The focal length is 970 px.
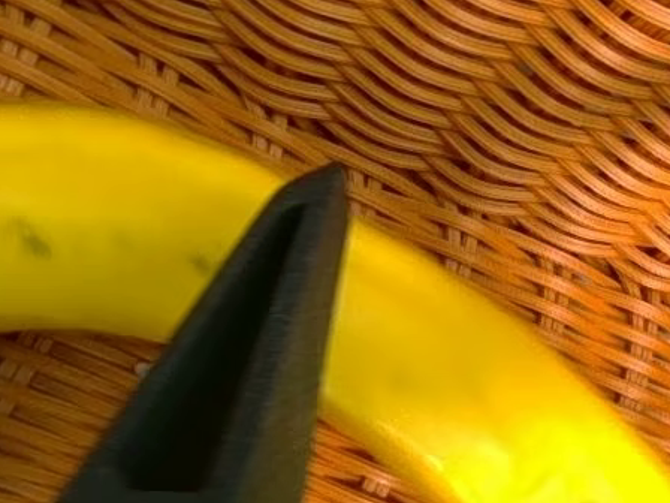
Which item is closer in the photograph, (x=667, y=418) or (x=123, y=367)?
(x=123, y=367)

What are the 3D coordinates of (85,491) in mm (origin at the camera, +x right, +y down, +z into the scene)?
(-19, 19, 81)

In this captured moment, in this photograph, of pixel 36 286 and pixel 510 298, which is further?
pixel 510 298

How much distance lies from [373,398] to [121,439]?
68mm

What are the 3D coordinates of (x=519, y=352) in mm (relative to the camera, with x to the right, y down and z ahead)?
(31, 17, 159)

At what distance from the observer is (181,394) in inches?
3.57

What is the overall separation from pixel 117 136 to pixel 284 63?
3.9 centimetres

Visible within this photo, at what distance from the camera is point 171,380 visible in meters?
0.091

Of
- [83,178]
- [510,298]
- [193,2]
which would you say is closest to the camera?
[83,178]

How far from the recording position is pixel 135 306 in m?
0.146

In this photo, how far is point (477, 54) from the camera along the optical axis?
0.521 feet

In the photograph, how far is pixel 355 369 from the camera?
14.8 centimetres

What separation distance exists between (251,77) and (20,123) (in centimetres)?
5.1

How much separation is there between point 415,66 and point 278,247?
6.8 cm

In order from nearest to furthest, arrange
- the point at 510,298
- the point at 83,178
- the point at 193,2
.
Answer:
the point at 83,178, the point at 193,2, the point at 510,298

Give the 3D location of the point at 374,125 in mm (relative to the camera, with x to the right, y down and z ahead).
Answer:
(8, -24, 184)

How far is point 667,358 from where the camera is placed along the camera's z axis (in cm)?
20.7

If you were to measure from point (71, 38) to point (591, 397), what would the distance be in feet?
0.366

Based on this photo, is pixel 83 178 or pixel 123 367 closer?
pixel 83 178

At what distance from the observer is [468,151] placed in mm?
182

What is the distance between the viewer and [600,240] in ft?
0.640

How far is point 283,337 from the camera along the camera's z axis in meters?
0.095

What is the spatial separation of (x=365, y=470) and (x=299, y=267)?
9.7 centimetres
